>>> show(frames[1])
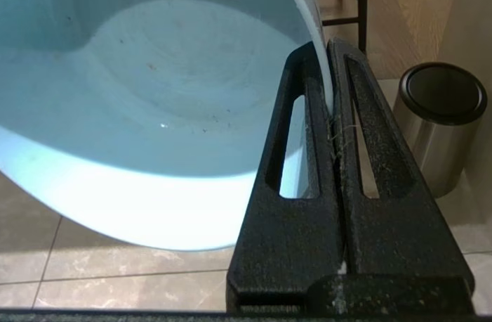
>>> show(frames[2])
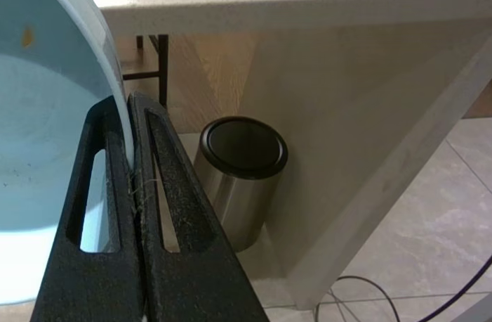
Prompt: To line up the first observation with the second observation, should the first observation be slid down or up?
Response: down

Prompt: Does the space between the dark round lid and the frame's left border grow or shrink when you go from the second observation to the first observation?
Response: grow

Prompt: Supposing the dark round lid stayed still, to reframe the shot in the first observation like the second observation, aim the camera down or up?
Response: up

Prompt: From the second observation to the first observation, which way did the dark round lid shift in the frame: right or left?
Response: right

